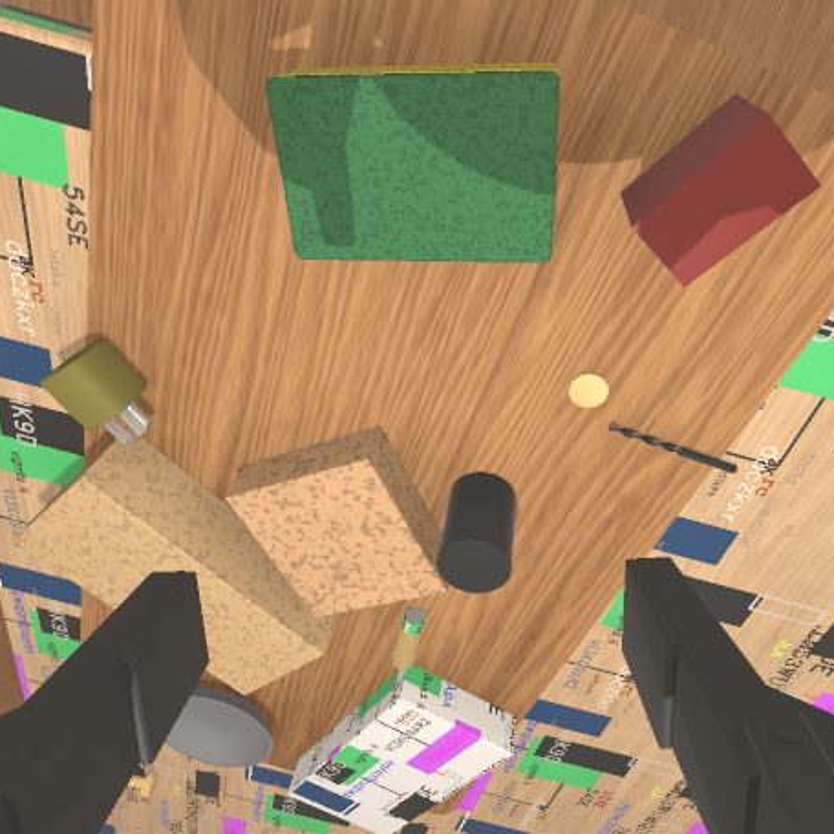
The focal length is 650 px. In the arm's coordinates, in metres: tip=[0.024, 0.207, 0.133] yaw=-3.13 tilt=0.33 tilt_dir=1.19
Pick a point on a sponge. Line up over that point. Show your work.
Sponge: pixel (419, 161)
Spot straight below the gripper: (493, 243)
Error right in the image ~ -0.025 m
Error up in the image ~ 0.042 m
Image right, in the arm's axes = (cos(yaw), sin(yaw)) = (cos(-3.13), sin(-3.13)) = (-1.000, -0.012)
Image up, in the arm's axes = (-sin(yaw), cos(yaw)) = (0.012, -1.000)
Move = error right * image right + error up * image up = -0.025 * (-1.000, -0.012) + 0.042 * (0.012, -1.000) = (0.026, -0.042) m
Target = tip + move = (0.024, 0.207) + (0.026, -0.042) = (0.050, 0.165) m
Length of the move = sqrt(0.026**2 + (-0.042)**2) = 0.049 m
Lined up before the move (within 0.02 m)? 0.049 >= 0.02, so no
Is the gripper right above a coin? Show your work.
Coin: pixel (588, 390)
Spot straight below the gripper: (493, 243)
Error right in the image ~ 0.047 m
Error up in the image ~ -0.073 m
Image right, in the arm's axes = (cos(yaw), sin(yaw)) = (cos(-3.13), sin(-3.13)) = (-1.000, -0.012)
Image up, in the arm's axes = (-sin(yaw), cos(yaw)) = (0.012, -1.000)
Move = error right * image right + error up * image up = 0.047 * (-1.000, -0.012) + (-0.073) * (0.012, -1.000) = (-0.048, 0.072) m
Target = tip + move = (0.024, 0.207) + (-0.048, 0.072) = (-0.024, 0.279) m
Length of the move = sqrt((-0.048)**2 + 0.072**2) = 0.087 m
Lined up (within 0.02 m)? 0.087 >= 0.02, so no
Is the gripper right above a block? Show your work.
Block: pixel (717, 189)
Spot straight below the gripper: (493, 243)
Error right in the image ~ 0.080 m
Error up in the image ~ 0.037 m
Image right, in the arm's axes = (cos(yaw), sin(yaw)) = (cos(-3.13), sin(-3.13)) = (-1.000, -0.012)
Image up, in the arm's axes = (-sin(yaw), cos(yaw)) = (0.012, -1.000)
Move = error right * image right + error up * image up = 0.080 * (-1.000, -0.012) + 0.037 * (0.012, -1.000) = (-0.080, -0.038) m
Target = tip + move = (0.024, 0.207) + (-0.080, -0.038) = (-0.056, 0.169) m
Length of the move = sqrt((-0.080)**2 + (-0.038)**2) = 0.089 m
Lined up (within 0.02 m)? 0.089 >= 0.02, so no
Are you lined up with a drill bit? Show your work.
Drill bit: pixel (675, 449)
Spot straight below the gripper: (493, 243)
Error right in the image ~ 0.094 m
Error up in the image ~ -0.104 m
Image right, in the arm's axes = (cos(yaw), sin(yaw)) = (cos(-3.13), sin(-3.13)) = (-1.000, -0.012)
Image up, in the arm's axes = (-sin(yaw), cos(yaw)) = (0.012, -1.000)
Move = error right * image right + error up * image up = 0.094 * (-1.000, -0.012) + (-0.104) * (0.012, -1.000) = (-0.095, 0.103) m
Target = tip + move = (0.024, 0.207) + (-0.095, 0.103) = (-0.071, 0.310) m
Length of the move = sqrt((-0.095)**2 + 0.103**2) = 0.140 m
Lined up (within 0.02 m)? 0.140 >= 0.02, so no
